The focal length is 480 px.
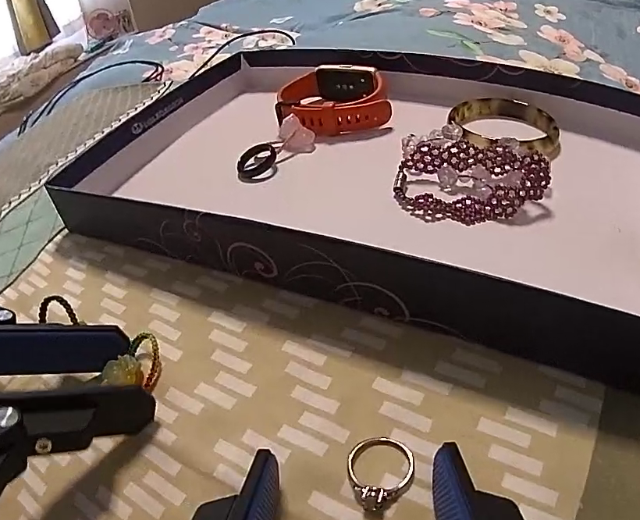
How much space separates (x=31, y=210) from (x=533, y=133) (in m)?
0.314

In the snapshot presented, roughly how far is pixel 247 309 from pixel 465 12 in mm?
640

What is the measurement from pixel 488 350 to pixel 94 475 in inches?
5.31

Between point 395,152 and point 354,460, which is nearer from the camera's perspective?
point 354,460

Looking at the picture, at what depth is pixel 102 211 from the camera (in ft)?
0.685

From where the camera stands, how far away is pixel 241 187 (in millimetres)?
240

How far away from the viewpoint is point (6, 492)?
129mm

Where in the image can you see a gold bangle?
(505, 123)

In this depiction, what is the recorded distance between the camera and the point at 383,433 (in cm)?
12.9

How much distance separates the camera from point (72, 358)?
0.152 metres

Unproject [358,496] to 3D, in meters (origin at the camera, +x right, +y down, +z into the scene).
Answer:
(0.010, 0.062, 0.116)

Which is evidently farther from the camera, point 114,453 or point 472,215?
point 472,215

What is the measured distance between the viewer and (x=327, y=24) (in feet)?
2.846

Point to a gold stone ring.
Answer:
(378, 474)

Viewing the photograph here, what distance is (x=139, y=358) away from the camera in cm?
16.1

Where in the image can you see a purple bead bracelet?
(473, 183)

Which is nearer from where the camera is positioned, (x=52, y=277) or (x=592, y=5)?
(x=52, y=277)

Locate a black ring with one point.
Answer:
(257, 163)

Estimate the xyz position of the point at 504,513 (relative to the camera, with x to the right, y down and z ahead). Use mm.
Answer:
(37, 50, 81)

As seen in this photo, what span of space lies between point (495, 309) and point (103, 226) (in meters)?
0.184

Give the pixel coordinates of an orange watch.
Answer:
(338,104)

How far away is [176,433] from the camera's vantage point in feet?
0.458
